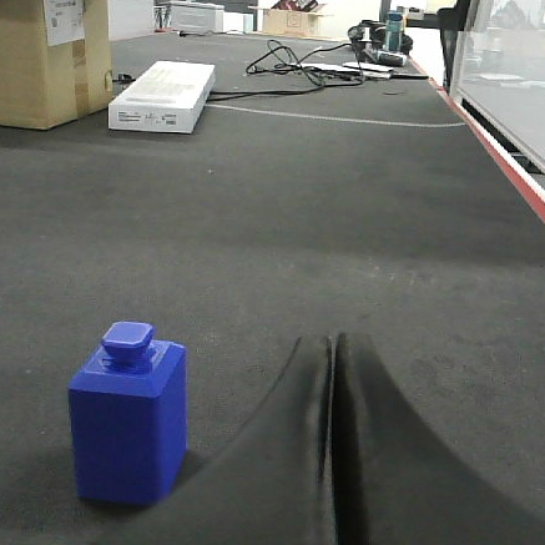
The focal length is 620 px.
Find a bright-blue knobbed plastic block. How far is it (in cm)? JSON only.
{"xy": [129, 388], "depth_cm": 29.5}
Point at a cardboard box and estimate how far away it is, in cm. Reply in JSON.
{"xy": [24, 61], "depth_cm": 97.2}
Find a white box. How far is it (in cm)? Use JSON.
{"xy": [165, 101], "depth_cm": 109.5}
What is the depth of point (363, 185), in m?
0.88
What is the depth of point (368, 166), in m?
0.98
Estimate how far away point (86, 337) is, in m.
0.46
